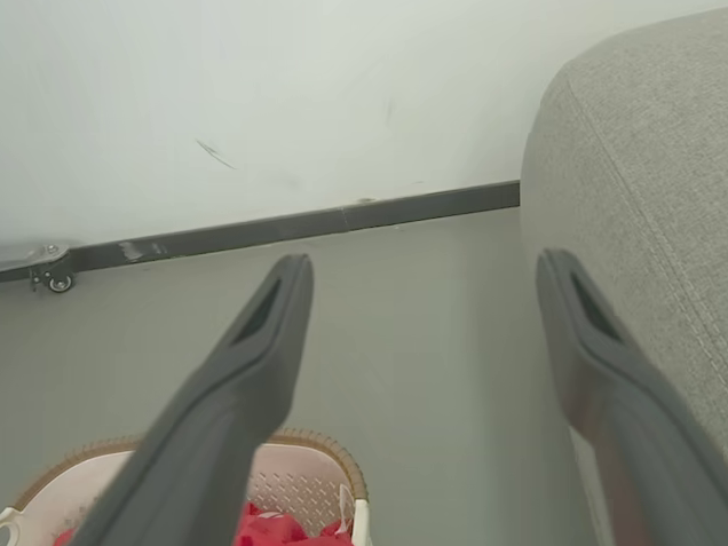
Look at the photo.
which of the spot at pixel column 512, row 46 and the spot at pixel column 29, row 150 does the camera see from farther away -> the spot at pixel column 29, row 150
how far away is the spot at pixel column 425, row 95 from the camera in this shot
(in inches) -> about 30.7 inches
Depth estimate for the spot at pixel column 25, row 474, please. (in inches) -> about 27.5 inches
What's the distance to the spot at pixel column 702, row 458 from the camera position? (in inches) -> about 2.6 inches
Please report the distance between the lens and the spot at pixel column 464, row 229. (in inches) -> about 34.7 inches
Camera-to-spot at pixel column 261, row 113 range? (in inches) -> about 32.2 inches
